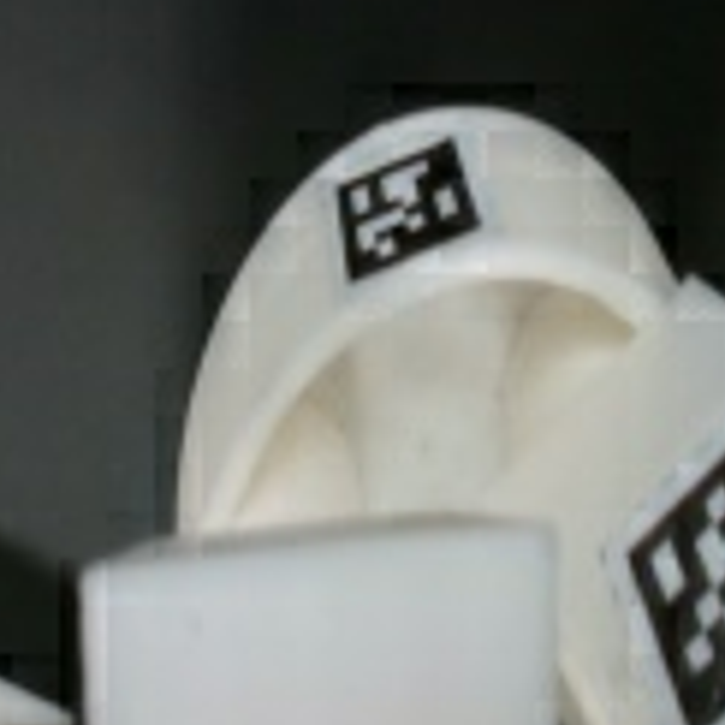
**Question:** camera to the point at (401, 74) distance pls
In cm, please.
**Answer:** 16.1

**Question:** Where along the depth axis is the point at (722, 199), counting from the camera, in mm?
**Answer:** 177

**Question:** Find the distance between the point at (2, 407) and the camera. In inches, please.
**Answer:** 6.7

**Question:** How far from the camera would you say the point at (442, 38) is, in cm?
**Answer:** 16.1

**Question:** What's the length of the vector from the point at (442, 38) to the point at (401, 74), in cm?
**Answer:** 0.8

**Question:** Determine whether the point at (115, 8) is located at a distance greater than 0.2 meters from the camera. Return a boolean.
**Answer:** false

